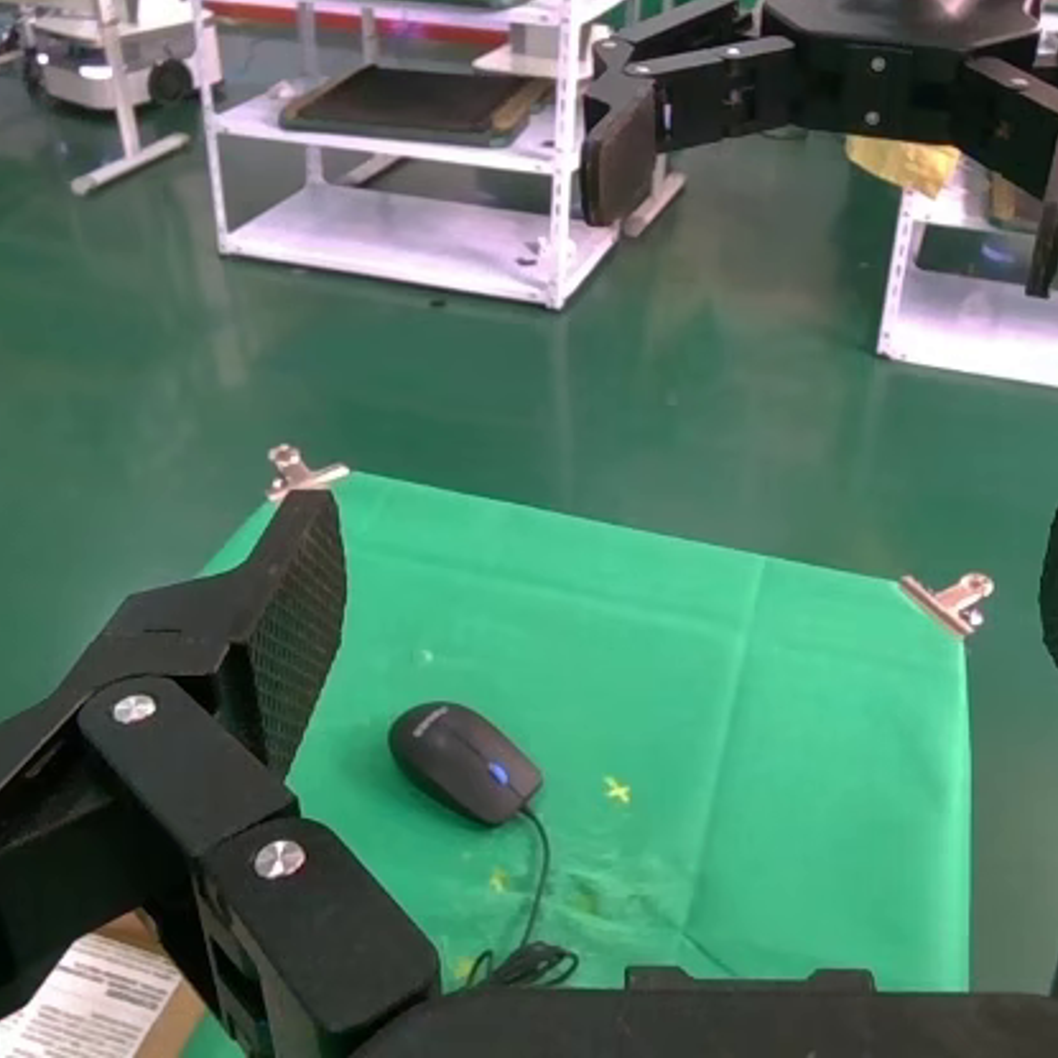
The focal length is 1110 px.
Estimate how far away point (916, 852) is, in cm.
67.8
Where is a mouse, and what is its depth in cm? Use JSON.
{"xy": [455, 753], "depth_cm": 67.0}
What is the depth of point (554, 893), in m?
0.64
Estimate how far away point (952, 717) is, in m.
0.77
